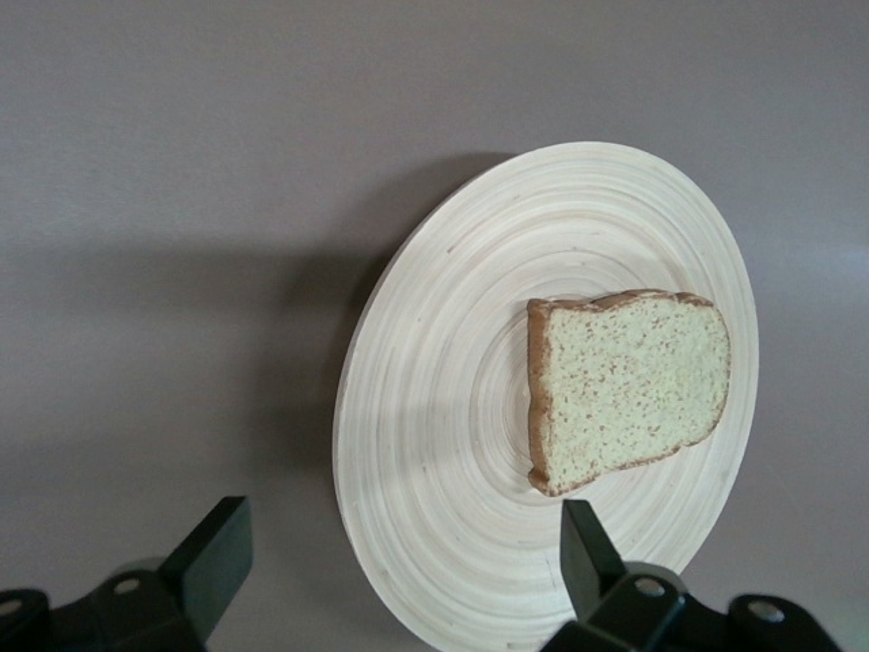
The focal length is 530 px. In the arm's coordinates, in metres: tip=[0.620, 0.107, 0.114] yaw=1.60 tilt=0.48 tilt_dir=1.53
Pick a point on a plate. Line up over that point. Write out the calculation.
Plate: at (448, 448)
Spot straight below the gripper: (335, 455)
Error right in the image ≈ 0.072 m
Error up in the image ≈ -0.018 m
Image right, in the arm's axes = (cos(yaw), sin(yaw)) = (cos(1.60), sin(1.60)) = (-0.029, 1.000)
Image up, in the arm's axes = (-sin(yaw), cos(yaw)) = (-1.000, -0.029)
Move = error right × image right + error up × image up = 0.072 × (-0.029, 1.000) + (-0.018) × (-1.000, -0.029) = (0.016, 0.073) m
Goal = tip + move = (0.620, 0.107) + (0.016, 0.073) = (0.636, 0.180) m
Distance to move = √(0.016² + 0.073²) = 0.075 m
Lined up before moving (within 0.02 m)? 0.075 ≥ 0.02, so no
